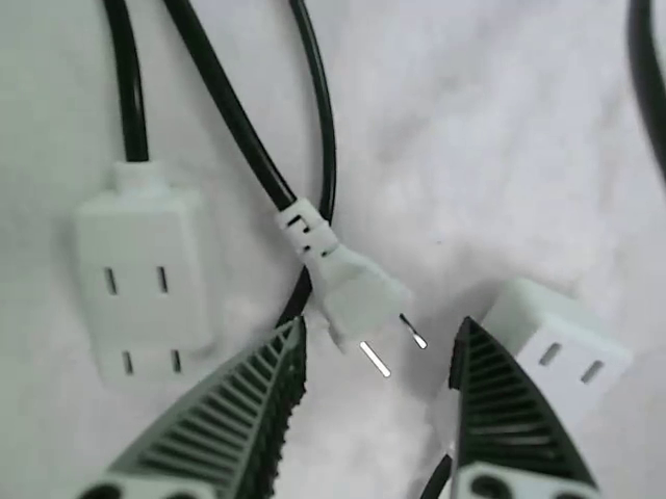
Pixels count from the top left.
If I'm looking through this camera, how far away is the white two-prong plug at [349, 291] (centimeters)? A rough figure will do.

Roughly 12 cm from the viewpoint.

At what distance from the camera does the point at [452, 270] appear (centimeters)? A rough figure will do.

13 cm from the camera.

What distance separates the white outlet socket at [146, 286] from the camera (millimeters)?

Maybe 116 mm.

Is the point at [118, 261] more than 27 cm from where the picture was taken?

Nope

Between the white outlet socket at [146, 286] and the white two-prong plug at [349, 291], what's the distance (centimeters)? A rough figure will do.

About 5 cm apart.

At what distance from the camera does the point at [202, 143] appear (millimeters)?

121 mm, roughly.

